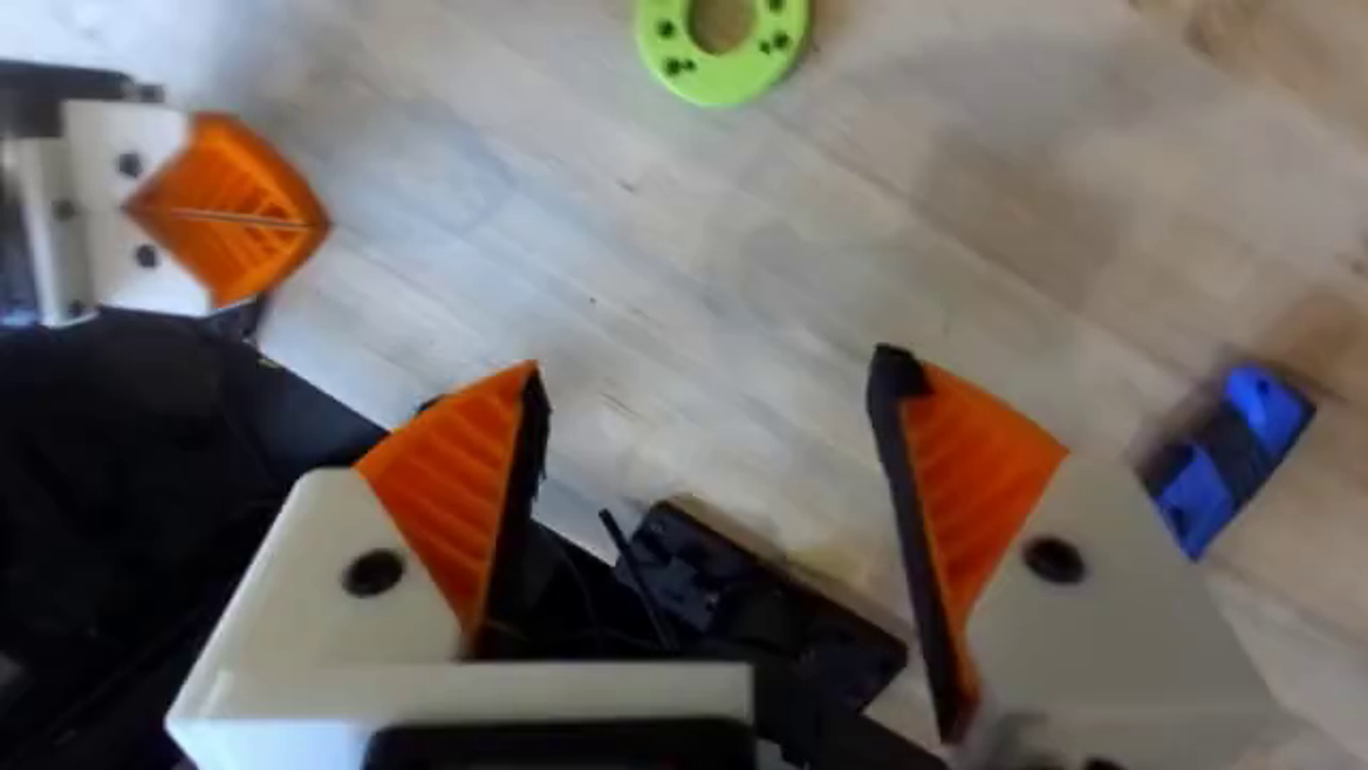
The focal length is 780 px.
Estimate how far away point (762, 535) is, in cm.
51.4
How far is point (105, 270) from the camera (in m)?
0.320
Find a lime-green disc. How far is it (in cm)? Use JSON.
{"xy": [714, 78], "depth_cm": 41.9}
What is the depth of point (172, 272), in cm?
31.8
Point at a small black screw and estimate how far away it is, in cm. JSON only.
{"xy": [372, 576], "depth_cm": 12.9}
